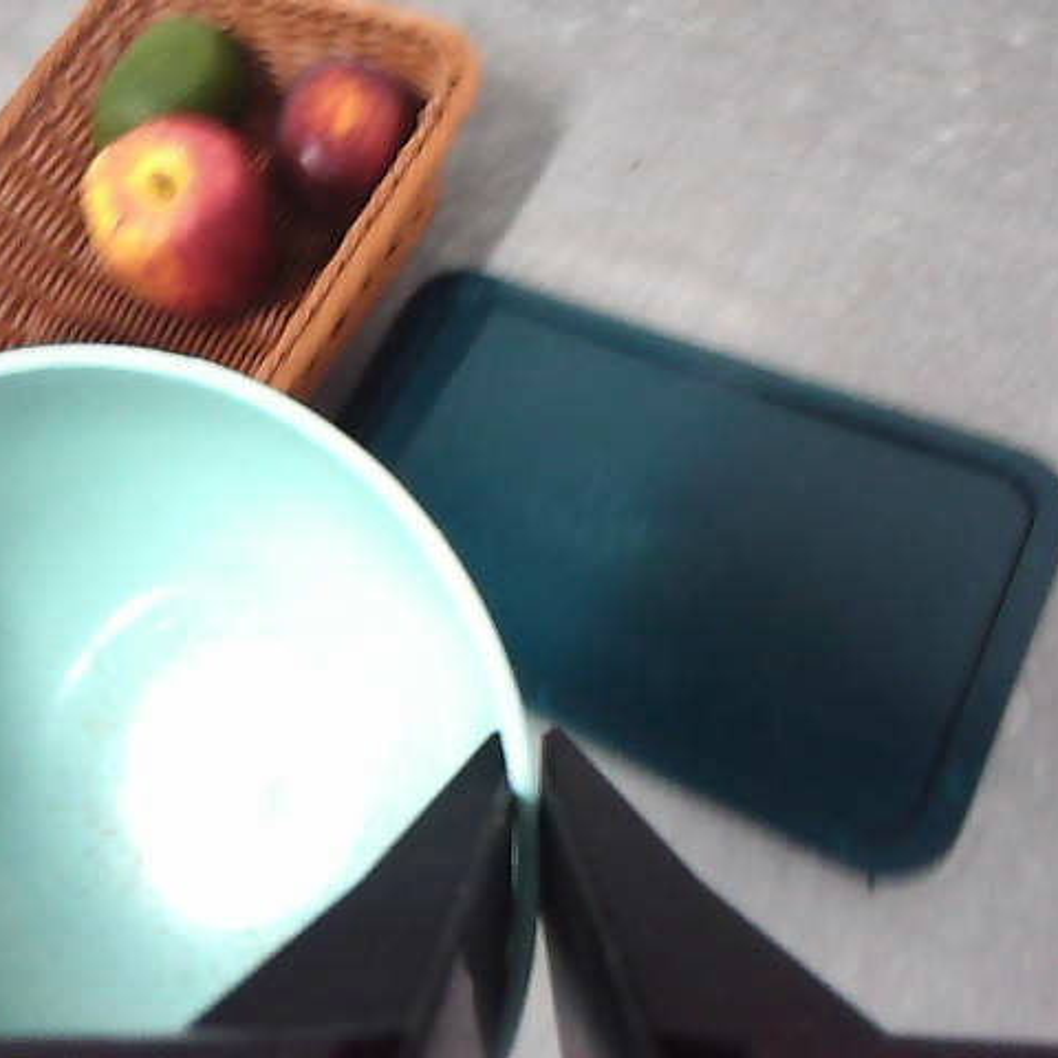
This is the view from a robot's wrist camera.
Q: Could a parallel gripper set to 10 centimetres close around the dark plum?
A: yes
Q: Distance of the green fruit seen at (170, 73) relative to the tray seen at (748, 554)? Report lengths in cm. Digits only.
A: 30.5
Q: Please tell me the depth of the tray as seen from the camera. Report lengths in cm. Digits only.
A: 36.3
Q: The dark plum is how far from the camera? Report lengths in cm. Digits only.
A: 38.5
